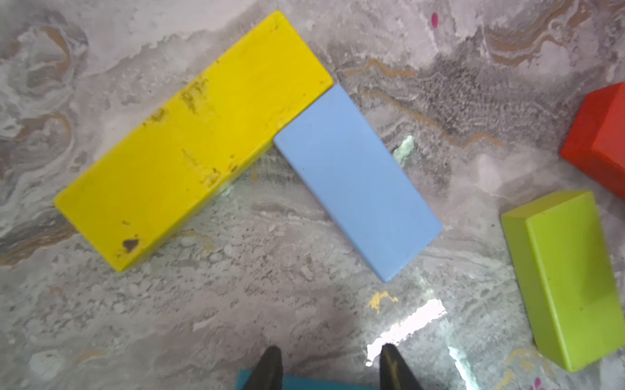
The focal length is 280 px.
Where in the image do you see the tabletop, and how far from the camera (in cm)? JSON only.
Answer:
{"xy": [63, 343], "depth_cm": 10.3}

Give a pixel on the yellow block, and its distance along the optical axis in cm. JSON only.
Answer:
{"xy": [194, 144], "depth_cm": 9.1}

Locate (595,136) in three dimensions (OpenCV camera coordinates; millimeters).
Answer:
(109, -21, 101)

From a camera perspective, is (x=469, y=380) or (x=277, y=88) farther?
(x=469, y=380)

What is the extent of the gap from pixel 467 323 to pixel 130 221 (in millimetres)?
130

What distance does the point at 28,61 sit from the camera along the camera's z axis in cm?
10.2

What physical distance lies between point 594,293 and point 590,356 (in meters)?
0.02

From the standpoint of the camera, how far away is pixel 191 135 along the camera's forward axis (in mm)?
91

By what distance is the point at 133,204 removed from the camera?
0.09 metres

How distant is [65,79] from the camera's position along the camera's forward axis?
0.336 ft

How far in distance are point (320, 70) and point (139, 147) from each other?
6.1 centimetres

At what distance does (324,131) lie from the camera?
93 millimetres

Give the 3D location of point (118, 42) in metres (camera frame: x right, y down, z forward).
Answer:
(-0.067, -0.050, 0.103)

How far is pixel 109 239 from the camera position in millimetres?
90

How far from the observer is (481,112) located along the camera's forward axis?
0.368 feet

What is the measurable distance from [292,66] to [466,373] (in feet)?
0.43

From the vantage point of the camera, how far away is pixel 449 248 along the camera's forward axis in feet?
0.37
